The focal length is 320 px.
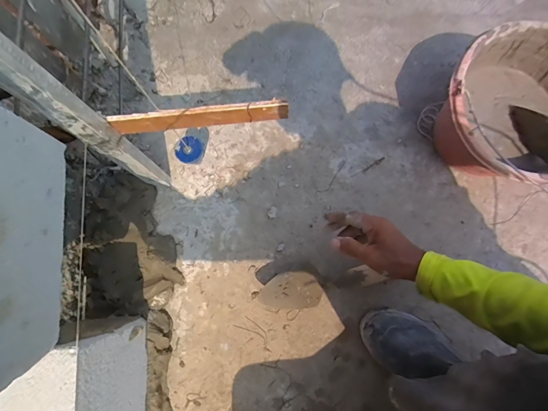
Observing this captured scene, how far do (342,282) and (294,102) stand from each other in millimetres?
357

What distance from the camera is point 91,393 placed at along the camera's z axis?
382mm

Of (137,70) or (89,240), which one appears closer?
(89,240)

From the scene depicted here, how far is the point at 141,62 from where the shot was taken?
0.66m

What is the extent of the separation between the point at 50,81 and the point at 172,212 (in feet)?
1.13

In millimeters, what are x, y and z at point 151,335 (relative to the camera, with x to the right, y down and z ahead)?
(-208, 222, 548)

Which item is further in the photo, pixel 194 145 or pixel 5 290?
pixel 194 145

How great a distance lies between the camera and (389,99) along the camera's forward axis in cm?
63.6

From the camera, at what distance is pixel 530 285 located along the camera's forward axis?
36.4 centimetres

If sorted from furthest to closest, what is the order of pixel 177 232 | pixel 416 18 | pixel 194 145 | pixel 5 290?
pixel 416 18
pixel 177 232
pixel 194 145
pixel 5 290

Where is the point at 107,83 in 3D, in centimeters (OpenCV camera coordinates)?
(-34.2, -25.0, 65.7)

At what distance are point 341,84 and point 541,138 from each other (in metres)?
0.35

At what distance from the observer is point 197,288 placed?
0.59 m

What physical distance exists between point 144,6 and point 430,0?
63.6 centimetres

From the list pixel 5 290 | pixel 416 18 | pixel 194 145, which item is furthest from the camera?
pixel 416 18

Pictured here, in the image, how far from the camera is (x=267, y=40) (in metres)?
0.67

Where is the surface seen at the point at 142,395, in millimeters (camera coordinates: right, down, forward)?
(-214, 310, 522)

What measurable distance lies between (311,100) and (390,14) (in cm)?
27.7

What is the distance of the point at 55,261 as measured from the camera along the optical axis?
34.7cm

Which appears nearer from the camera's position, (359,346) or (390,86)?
(359,346)

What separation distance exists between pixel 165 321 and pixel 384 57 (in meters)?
0.66

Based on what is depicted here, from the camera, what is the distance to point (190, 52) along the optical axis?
668 millimetres

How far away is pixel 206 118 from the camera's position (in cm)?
39.5
